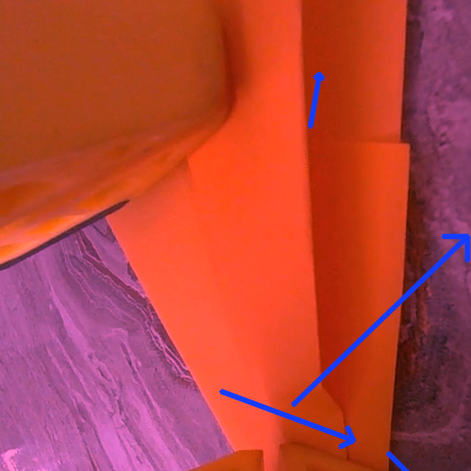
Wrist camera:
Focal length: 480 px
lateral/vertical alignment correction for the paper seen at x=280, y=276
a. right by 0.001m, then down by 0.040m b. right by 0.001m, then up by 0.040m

b. right by 0.001m, then up by 0.040m

